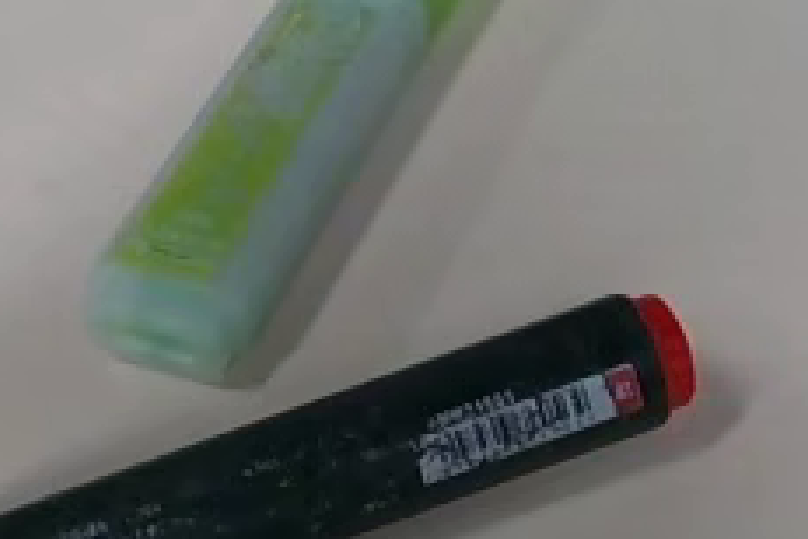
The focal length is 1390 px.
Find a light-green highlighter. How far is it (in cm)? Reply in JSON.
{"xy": [194, 271], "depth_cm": 19.9}
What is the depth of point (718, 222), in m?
0.213
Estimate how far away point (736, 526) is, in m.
0.183
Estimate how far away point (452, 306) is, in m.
0.209
